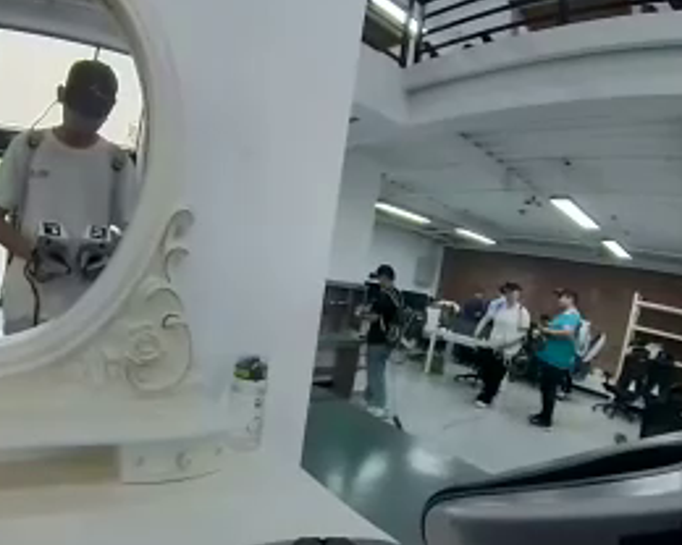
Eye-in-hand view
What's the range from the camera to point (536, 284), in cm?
Point (536, 284) sits about 534.9 centimetres away.

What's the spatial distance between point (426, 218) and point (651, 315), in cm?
I get 367.6 centimetres.

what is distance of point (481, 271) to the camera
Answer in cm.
531.2 centimetres, roughly.

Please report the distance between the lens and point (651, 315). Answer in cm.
500.7 centimetres, roughly.

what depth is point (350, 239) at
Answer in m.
About 4.619 metres.

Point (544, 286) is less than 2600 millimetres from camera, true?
no

